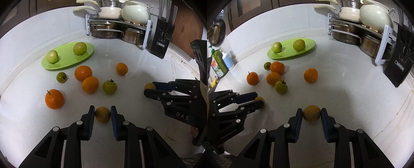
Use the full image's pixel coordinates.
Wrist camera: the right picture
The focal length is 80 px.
Operator: Compute the norm of the vector from point 291,38 to the similar yellow-brown fruit @ 311,113. I need it in cm.
Robot: 49.9
Operator: Is point 366,49 nearer to the camera than point 291,38, or the other way round?
Robot: point 366,49
Operator: Taking 40 cm as the threshold, is point 266,75 beyond it from the camera?
Robot: nope
Operator: Which one is more distant from the lens: the similar yellow-brown fruit @ 311,113 or point 265,115?
Robot: point 265,115
Operator: Point 366,78 is how far from the camera in cm?
Robot: 18.8
Operator: Distance of point 299,49 from the lens in cm?
Robot: 27.4
Operator: What's the range from the camera to point 280,46 in cm?
Robot: 28.9
Operator: I want to know how far point 366,78 is from point 366,49. I need it in cm.
Robot: 19.3
